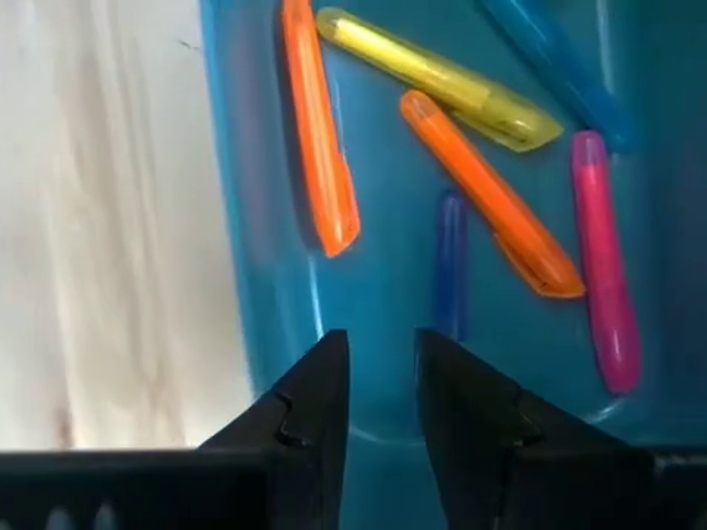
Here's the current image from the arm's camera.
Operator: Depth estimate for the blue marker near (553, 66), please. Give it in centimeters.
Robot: 16.1 centimeters.
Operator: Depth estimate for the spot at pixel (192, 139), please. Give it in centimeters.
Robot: 17.4 centimeters.
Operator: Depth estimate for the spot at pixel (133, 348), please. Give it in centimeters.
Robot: 18.0 centimeters.
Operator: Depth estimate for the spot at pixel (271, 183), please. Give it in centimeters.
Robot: 17.2 centimeters.
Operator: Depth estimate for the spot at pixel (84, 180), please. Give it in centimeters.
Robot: 17.6 centimeters.
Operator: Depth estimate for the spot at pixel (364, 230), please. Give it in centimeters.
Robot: 17.4 centimeters.
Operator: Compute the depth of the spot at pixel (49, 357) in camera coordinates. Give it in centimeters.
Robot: 18.1 centimeters.
